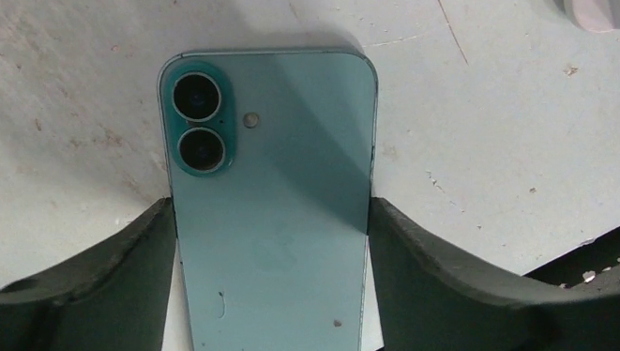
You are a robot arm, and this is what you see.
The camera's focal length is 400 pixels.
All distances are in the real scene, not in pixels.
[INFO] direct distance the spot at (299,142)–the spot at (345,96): 2 cm
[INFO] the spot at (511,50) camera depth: 13 cm
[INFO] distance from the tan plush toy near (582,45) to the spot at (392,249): can't see any tan plush toy
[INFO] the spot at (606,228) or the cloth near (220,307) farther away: not in frame
